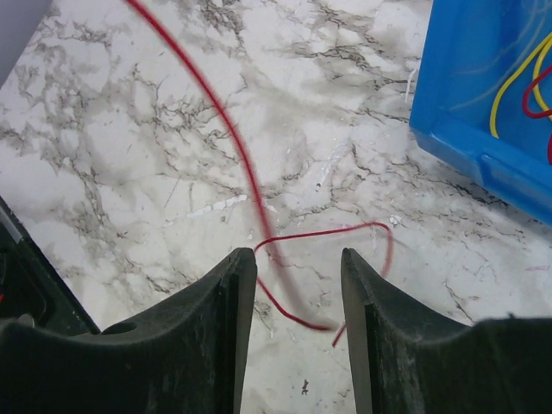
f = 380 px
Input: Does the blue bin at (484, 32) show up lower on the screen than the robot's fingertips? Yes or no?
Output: no
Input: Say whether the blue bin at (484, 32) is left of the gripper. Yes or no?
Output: no
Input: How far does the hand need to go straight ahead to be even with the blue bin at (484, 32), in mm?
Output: 86mm
